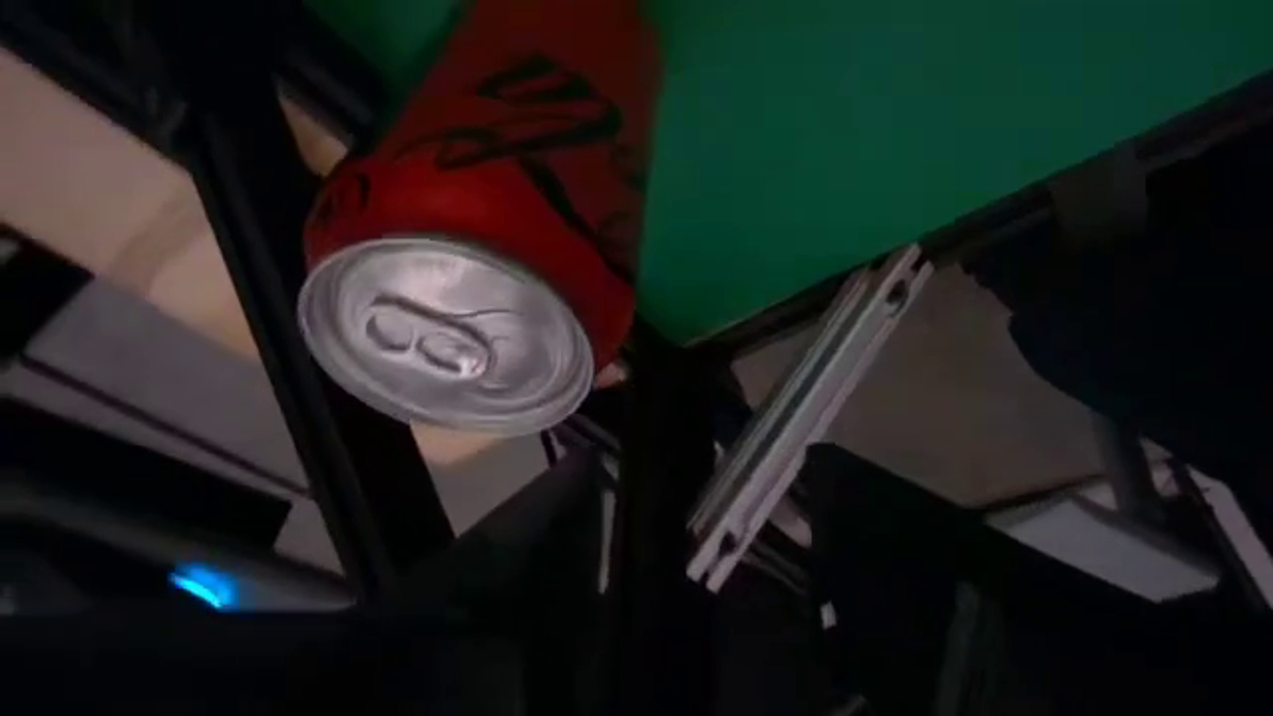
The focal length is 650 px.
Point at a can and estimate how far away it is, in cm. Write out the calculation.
Position in the image: (466, 309)
Edges: (321, 191), (639, 223)
Size in pixels = √((639 − 321)² + (223 − 191)²) = 320 px
Actual size ≈ 5.9 cm
Distance from the camera = focal length × actual size / size in pixels = 650 × 5.9 / 320 = 12.0 cm
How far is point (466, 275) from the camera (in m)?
0.106
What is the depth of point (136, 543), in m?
0.356
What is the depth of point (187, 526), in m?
0.364
